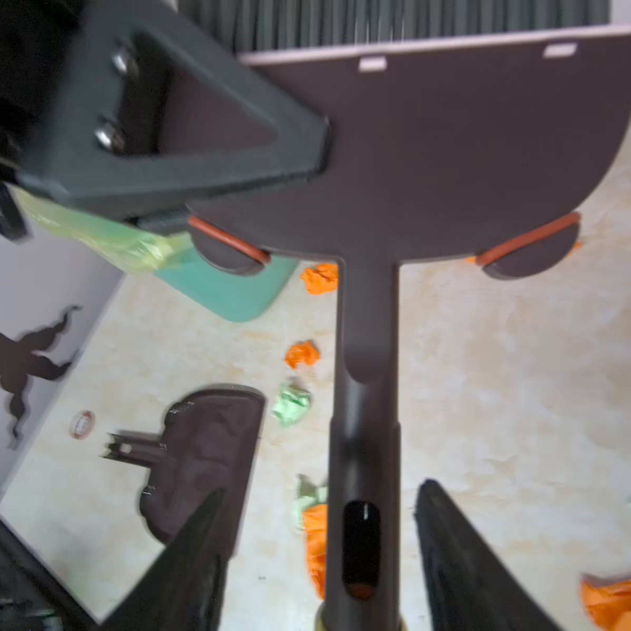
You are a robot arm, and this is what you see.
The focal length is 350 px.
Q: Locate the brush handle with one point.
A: x=364, y=437
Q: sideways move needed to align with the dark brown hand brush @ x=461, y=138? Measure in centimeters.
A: For the dark brown hand brush @ x=461, y=138: 4.3 centimeters right.
